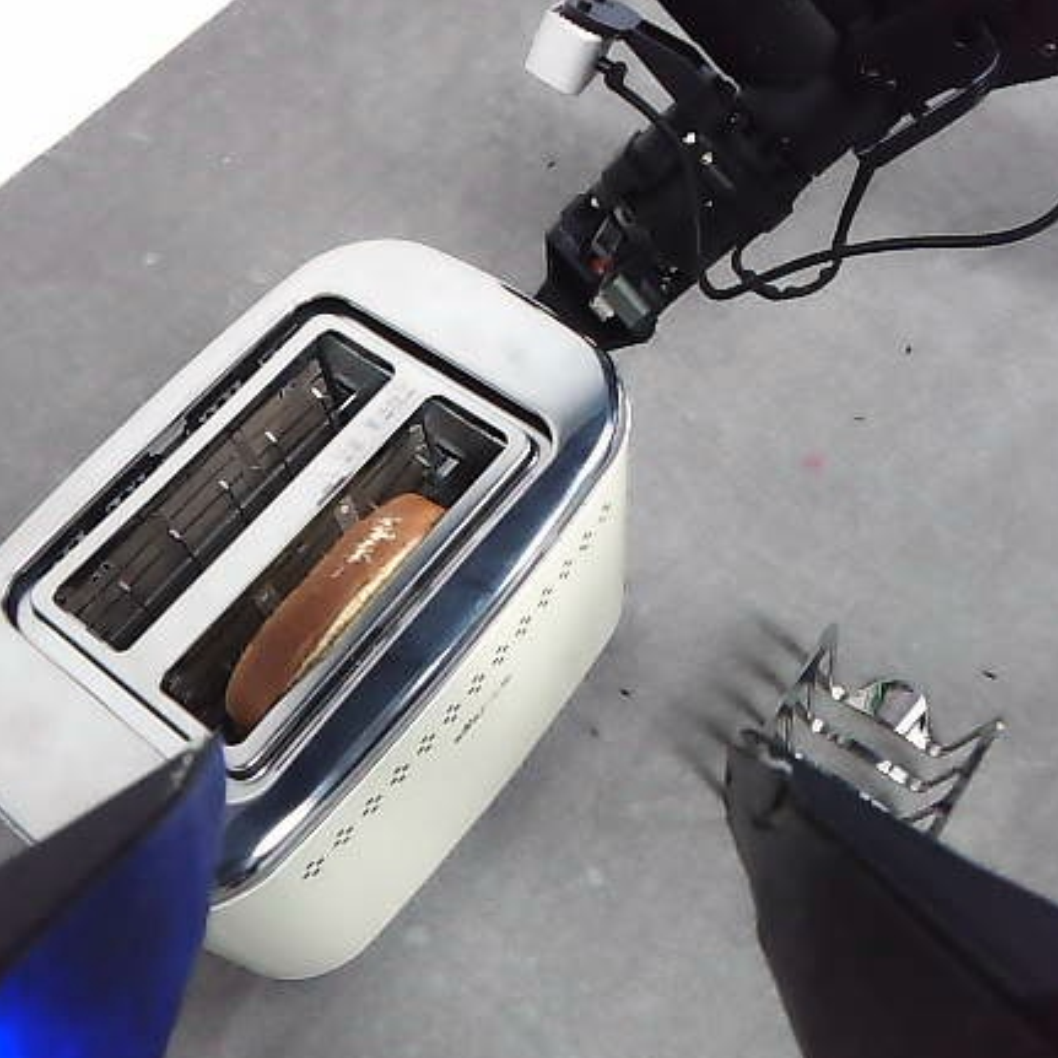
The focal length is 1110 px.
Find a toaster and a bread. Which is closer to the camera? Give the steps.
Toaster: at (393, 371), depth ≈ 40.8 cm
Bread: at (366, 556), depth ≈ 36.4 cm
Depths: 36.4 < 40.8
Closer to the camera: bread
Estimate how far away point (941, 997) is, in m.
0.09
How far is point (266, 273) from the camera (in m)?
0.67
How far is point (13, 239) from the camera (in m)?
0.71
